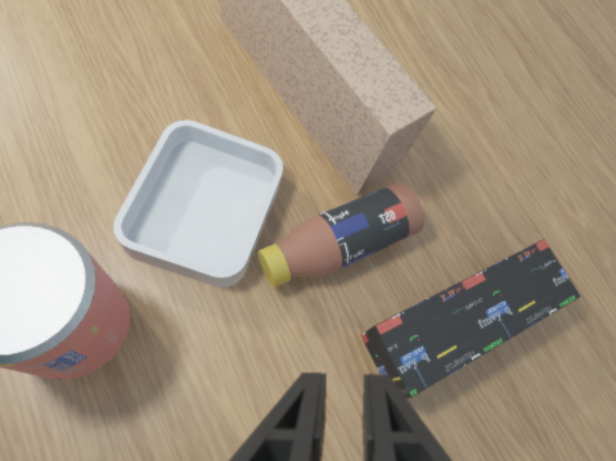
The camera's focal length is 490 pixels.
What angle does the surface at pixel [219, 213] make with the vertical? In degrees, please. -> 90°
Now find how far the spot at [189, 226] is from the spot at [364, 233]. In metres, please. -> 0.14m
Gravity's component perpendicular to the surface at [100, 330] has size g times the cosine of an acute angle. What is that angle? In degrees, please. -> 90°
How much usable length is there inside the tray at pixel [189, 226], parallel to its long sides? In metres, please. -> 0.10m
